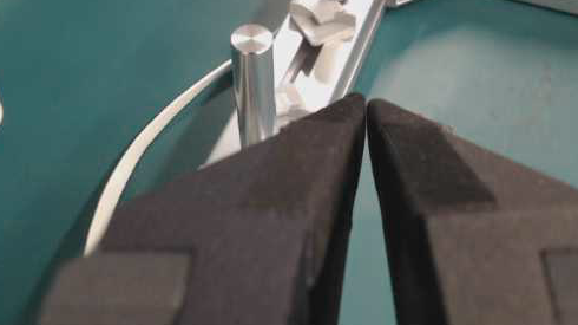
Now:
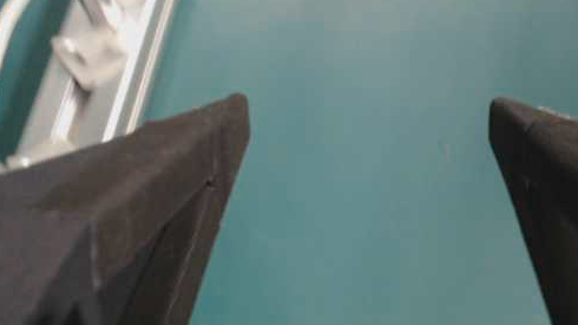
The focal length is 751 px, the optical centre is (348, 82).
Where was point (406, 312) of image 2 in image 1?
out of view
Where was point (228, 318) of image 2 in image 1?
out of view
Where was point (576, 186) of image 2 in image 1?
on the gripper
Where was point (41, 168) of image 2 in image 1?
on the gripper
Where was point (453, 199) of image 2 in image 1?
out of view
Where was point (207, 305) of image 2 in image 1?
out of view
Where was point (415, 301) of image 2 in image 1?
out of view
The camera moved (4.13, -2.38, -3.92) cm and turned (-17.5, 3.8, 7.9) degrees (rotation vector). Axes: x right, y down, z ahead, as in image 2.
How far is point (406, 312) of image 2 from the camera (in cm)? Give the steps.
Match in image 1: out of view, so can't triangulate
Estimated depth: about 26.4 cm
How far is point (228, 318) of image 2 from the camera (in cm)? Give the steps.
Match in image 1: out of view, so can't triangulate
Estimated depth: about 26.1 cm
